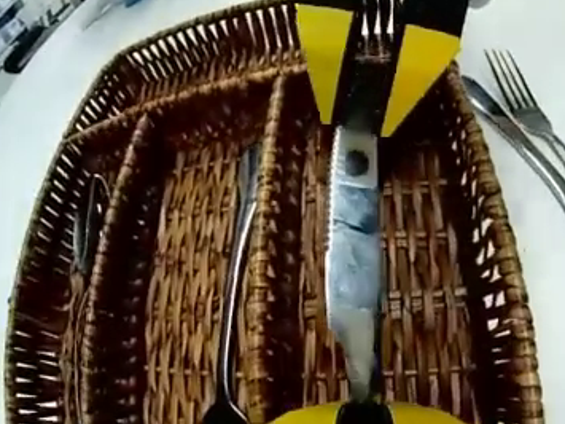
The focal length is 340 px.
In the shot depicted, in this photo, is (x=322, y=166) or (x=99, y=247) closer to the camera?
(x=99, y=247)

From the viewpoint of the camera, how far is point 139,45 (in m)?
0.236

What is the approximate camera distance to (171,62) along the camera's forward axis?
0.836ft

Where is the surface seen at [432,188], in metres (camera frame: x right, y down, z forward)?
(0.072, -0.013, 0.152)

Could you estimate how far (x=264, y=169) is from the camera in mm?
132

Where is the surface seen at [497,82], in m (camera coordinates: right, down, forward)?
(0.139, -0.095, 0.184)

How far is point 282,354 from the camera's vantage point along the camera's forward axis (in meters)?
0.115

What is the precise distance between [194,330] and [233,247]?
44mm

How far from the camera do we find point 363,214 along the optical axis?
12.4cm

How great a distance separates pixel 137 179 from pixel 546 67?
11.40 inches

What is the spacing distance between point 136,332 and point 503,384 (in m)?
0.165

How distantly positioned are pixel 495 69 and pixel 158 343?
0.895 feet

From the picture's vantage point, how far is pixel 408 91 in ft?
0.368

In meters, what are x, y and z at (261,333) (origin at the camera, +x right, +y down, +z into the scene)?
(-0.007, 0.038, 0.101)

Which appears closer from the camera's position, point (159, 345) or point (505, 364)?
point (505, 364)

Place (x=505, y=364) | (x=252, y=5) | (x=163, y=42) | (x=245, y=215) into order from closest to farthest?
(x=505, y=364) < (x=245, y=215) < (x=252, y=5) < (x=163, y=42)

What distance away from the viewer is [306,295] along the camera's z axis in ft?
0.474

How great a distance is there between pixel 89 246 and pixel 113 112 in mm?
127

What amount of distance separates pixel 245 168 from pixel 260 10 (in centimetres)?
12.5

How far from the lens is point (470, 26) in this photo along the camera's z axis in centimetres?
22.4

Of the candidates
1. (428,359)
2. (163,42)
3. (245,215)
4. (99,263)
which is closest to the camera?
(428,359)

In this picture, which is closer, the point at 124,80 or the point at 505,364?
the point at 505,364

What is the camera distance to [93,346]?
0.123 metres
